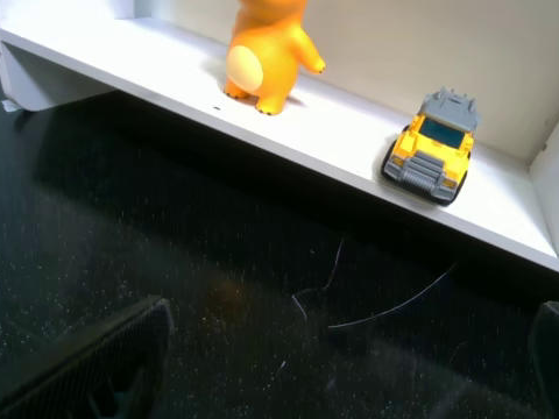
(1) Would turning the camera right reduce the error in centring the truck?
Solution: yes
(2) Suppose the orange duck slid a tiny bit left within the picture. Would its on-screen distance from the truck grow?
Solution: yes
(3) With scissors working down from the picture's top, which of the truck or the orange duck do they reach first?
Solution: the orange duck
